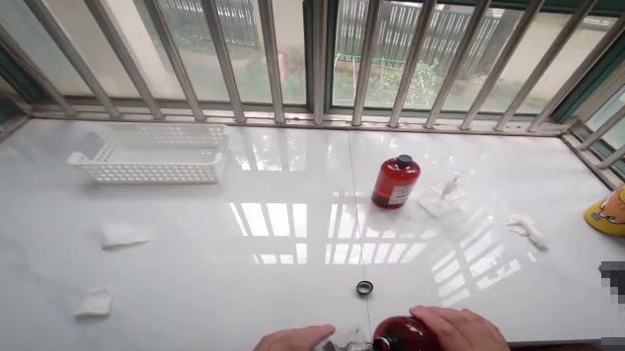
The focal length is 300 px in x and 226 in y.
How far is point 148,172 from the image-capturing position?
63.5 centimetres

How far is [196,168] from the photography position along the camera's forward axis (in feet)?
2.053

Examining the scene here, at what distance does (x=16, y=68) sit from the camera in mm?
826

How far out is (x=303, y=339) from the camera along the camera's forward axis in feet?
0.878

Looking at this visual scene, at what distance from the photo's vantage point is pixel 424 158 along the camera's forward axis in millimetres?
849

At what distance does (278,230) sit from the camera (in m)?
1.374

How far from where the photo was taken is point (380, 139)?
817 mm

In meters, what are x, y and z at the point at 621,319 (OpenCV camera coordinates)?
(0.542, 0.328, 0.429)

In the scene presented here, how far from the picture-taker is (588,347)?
0.415 meters

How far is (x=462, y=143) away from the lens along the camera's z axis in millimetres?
822
